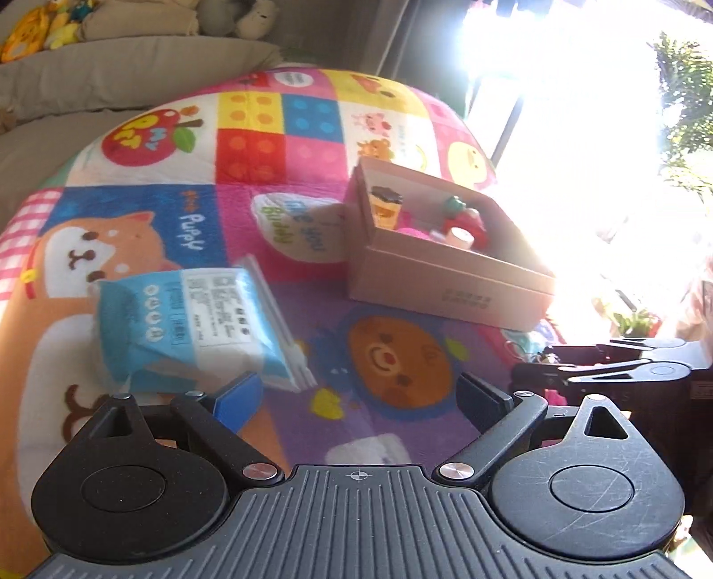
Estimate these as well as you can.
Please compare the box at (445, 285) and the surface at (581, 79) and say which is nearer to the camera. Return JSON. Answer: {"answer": "box at (445, 285)"}
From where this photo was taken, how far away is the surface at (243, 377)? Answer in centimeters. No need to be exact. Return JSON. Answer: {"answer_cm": 13}
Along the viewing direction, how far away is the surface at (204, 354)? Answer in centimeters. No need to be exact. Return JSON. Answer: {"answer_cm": 15}
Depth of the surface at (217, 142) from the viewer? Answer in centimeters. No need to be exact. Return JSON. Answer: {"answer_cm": 38}
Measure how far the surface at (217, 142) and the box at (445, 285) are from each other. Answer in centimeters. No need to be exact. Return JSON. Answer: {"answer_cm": 34}
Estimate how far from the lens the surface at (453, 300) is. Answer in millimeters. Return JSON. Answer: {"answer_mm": 281}
